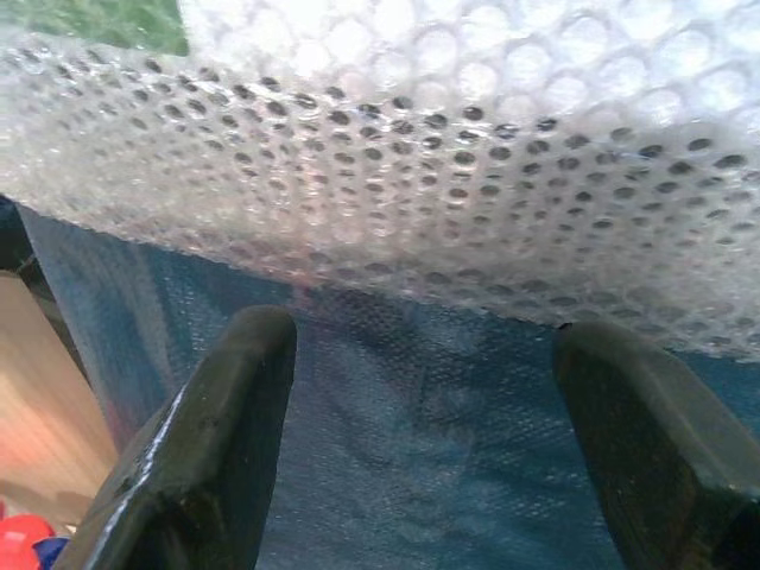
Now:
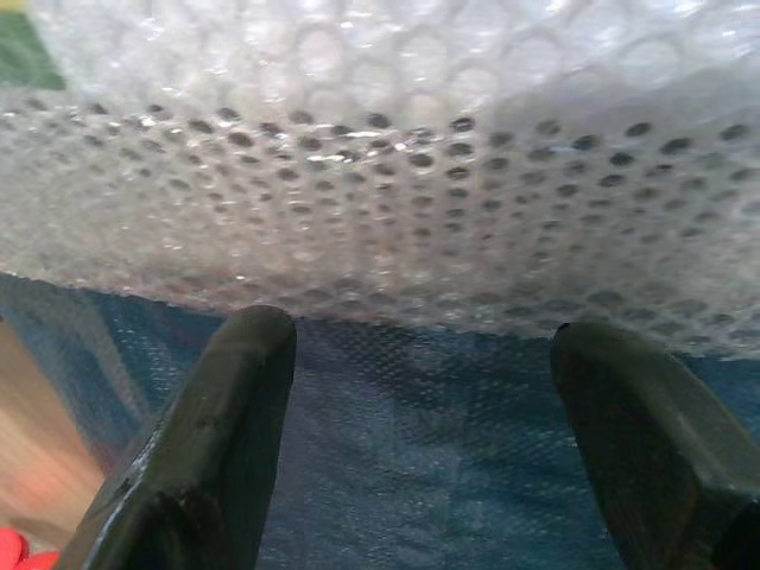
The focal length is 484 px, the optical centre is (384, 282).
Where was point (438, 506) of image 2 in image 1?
[448, 484]
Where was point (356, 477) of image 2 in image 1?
[374, 451]
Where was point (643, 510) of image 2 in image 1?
on the gripper
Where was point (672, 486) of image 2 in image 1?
on the gripper
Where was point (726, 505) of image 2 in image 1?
on the gripper
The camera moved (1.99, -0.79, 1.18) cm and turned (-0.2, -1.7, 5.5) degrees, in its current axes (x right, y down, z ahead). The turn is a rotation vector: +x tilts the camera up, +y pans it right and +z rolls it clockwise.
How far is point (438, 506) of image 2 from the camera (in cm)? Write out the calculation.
Match in image 1: (448, 484)
Lens distortion: small
With the camera's turn undone = (448, 484) rotated by (0.2, 1.7, -5.5) degrees = (482, 475)
Disparity in x = 482 - 438 = 44 px
Pixels from centre = 482 - 384 = 98 px
Depth = (focal length * move right - pixels from centre * move ahead) / disparity = (484 * 1.99 - 98 * 1.18) / 44 = (963.16 - 115.64) / 44 = 847.52 / 44 = 19.3 cm
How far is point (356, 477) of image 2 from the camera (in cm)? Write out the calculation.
Match in image 1: (374, 451)
Lens distortion: small
With the camera's turn undone = (374, 451) rotated by (0.2, 1.7, -5.5) degrees = (404, 449)
Disparity in x = 404 - 356 = 48 px
Pixels from centre = 404 - 384 = 20 px
Depth = (focal length * move right - pixels from centre * move ahead) / disparity = (484 * 1.99 - 20 * 1.18) / 48 = (963.16 - 23.6) / 48 = 939.56 / 48 = 19.6 cm
